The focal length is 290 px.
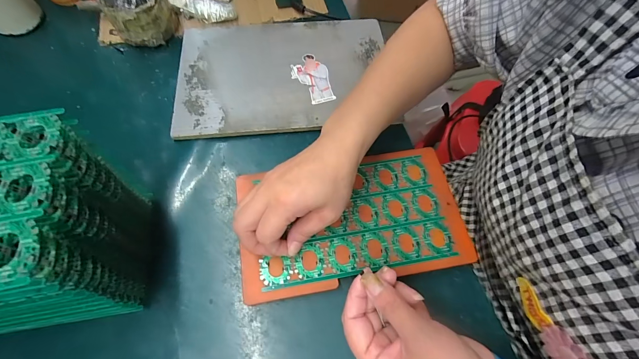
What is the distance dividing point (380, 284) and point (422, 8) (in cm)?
30.4

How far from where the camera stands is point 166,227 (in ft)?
1.047

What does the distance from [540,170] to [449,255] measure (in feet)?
0.436

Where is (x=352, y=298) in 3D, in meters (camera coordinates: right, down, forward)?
(0.027, 0.095, 0.233)

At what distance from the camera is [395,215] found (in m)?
0.317

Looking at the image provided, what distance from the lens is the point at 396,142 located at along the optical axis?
15.00 inches

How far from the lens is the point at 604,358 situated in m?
0.170

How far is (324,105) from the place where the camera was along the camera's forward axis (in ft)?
1.278

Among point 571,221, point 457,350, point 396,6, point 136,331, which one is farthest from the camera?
point 396,6

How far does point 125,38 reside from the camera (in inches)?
16.67

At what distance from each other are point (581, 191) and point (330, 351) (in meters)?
0.239

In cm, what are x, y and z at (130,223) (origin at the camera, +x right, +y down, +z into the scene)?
(-18.1, 4.2, 27.9)

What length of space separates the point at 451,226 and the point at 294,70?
0.290 meters

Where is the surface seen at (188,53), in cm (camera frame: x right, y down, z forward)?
(-18.7, -17.9, 41.4)

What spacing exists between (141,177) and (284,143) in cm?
17.4

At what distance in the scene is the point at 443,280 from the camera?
0.301 metres

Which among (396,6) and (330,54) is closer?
(330,54)

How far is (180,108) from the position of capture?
379 mm

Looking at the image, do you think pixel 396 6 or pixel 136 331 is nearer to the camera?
pixel 136 331

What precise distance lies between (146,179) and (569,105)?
40.1 cm

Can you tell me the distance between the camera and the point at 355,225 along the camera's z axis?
0.311 meters

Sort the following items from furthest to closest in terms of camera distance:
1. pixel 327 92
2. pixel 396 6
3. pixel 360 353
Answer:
pixel 396 6 > pixel 327 92 > pixel 360 353

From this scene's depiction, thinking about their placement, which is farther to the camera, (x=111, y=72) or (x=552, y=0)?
(x=111, y=72)
